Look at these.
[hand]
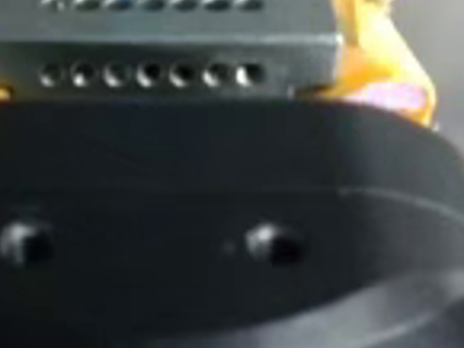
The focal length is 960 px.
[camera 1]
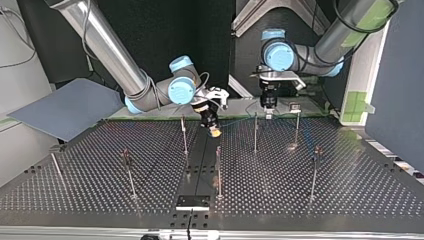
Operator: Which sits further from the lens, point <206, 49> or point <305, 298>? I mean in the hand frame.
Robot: point <206, 49>
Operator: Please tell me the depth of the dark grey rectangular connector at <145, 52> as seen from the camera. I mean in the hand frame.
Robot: 12.1 cm
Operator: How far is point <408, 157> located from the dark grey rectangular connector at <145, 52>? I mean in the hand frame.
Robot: 4.4 cm
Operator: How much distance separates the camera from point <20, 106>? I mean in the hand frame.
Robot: 9.0 cm
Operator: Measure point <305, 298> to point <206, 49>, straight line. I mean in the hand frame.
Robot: 5.4 cm
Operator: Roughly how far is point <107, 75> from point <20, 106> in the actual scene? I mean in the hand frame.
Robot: 3.4 cm
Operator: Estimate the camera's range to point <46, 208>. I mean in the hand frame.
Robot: 8.0 cm
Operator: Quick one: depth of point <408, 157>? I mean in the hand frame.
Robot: 8.9 cm
